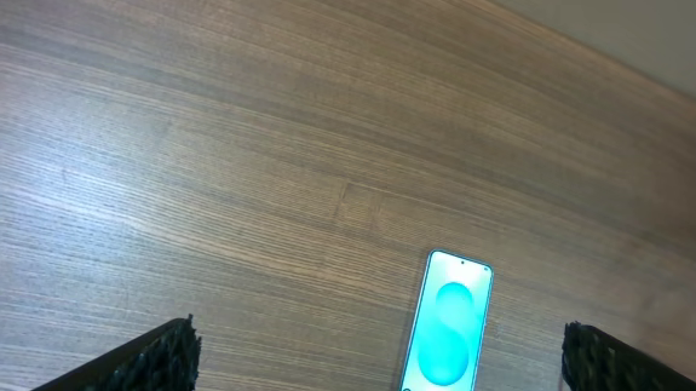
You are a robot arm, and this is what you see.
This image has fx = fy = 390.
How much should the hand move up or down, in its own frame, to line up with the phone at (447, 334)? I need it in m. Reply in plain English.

It's 0.202 m down in the gripper's frame.

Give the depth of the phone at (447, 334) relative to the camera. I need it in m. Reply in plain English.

Somewhere near 0.370 m.

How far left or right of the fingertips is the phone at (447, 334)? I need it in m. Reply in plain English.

Best guess: 0.056 m right.

